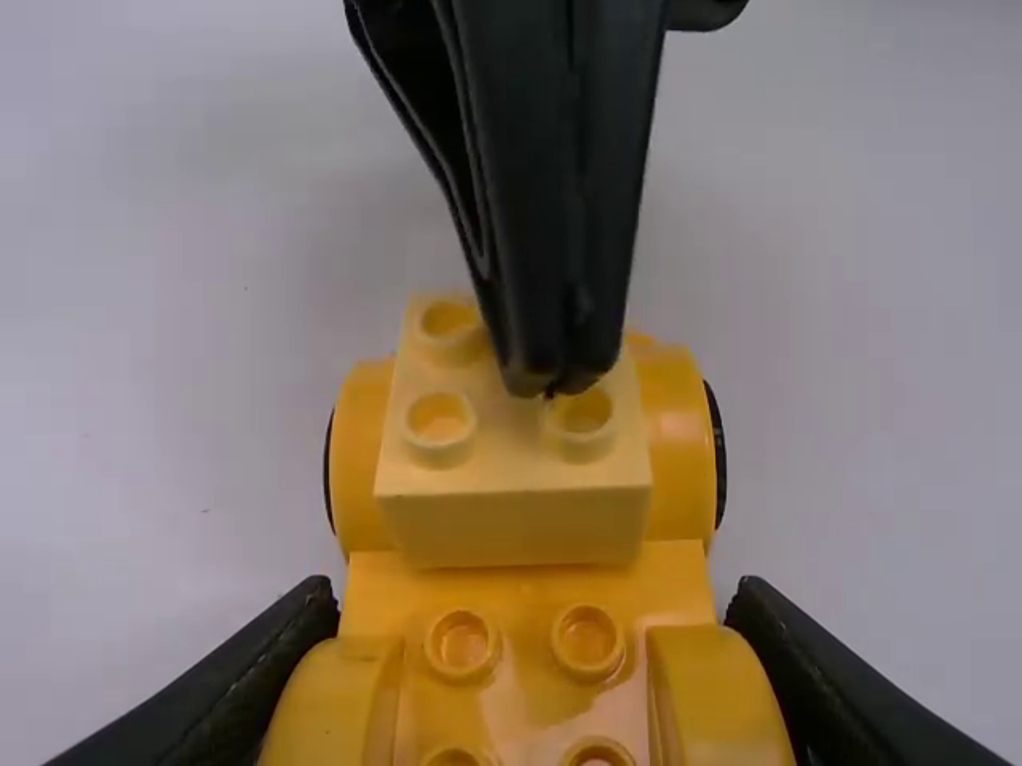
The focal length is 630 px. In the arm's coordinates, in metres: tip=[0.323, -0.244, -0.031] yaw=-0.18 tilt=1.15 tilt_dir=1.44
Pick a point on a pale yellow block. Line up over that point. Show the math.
Pale yellow block: at (511, 521)
Going straight down, the gripper lands at: (527, 615)
Error right in the image ~ 0.001 m
Error up in the image ~ 0.002 m
Image right, in the arm's axes = (cos(yaw), sin(yaw)) = (cos(-0.18), sin(-0.18)) = (0.984, -0.179)
Image up, in the arm's axes = (-sin(yaw), cos(yaw)) = (0.179, 0.984)
Move = error right * image right + error up * image up = 0.001 * (0.984, -0.179) + 0.002 * (0.179, 0.984) = (0.001, 0.002) m
Target = tip + move = (0.323, -0.244) + (0.001, 0.002) = (0.324, -0.242) m
Distance to move = sqrt(0.001**2 + 0.002**2) = 0.002 m
Lined up already (within 0.02 m)? 0.002 < 0.02, so yes
